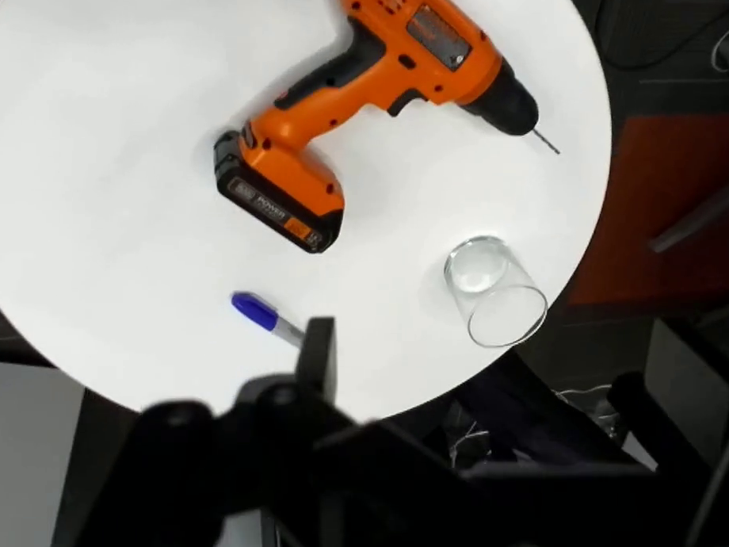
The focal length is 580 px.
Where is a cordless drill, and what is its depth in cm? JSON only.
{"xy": [424, 55], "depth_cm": 42.6}
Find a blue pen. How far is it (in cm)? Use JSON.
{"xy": [258, 311], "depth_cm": 59.5}
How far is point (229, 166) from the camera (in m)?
0.433
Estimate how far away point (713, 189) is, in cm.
155.0
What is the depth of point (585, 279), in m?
1.646
